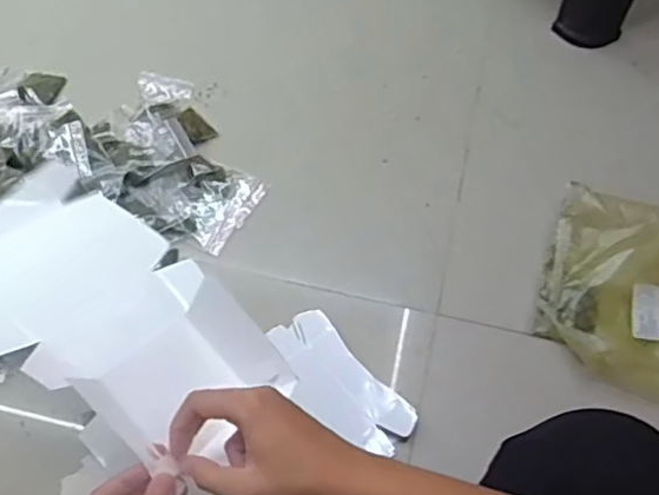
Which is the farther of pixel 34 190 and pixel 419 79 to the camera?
pixel 419 79

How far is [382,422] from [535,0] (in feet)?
2.13

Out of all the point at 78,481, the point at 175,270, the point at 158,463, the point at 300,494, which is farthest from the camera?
the point at 78,481

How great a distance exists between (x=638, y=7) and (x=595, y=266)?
0.39 m

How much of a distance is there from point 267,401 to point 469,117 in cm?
56.9

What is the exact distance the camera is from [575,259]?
0.75 meters

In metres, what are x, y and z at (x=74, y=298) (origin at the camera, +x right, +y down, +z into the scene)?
(-0.197, 0.040, 0.503)

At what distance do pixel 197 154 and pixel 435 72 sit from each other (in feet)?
1.07

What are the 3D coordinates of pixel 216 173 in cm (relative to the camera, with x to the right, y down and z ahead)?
(-13.8, -8.7, 80.7)

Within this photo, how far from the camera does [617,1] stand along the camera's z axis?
907 mm

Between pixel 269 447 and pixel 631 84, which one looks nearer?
pixel 269 447

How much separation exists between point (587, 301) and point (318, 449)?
443mm

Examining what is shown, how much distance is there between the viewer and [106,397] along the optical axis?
1.461 feet

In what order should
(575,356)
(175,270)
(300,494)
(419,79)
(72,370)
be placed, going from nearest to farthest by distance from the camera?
(300,494), (72,370), (175,270), (575,356), (419,79)

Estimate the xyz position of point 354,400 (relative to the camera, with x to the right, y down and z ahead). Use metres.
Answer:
(0.024, 0.156, 0.667)

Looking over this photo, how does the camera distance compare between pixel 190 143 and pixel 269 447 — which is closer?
pixel 269 447

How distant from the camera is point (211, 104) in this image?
0.87 m

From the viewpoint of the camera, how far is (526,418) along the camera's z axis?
0.67m

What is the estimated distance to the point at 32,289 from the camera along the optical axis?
497mm

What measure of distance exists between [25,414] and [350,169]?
0.46 m

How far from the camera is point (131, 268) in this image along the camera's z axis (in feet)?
1.75

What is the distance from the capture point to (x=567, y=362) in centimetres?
68.8

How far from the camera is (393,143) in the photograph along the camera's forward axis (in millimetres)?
829
